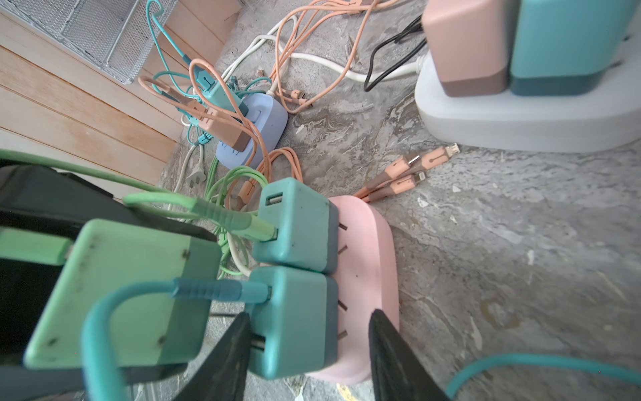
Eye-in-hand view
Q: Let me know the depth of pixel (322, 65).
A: ~10.7 in
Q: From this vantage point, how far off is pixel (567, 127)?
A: ~3.7 in
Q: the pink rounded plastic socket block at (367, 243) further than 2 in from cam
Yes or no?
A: yes
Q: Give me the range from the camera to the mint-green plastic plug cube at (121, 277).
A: ~2.9 in
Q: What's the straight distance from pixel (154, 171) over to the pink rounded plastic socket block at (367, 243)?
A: ~28.1 in
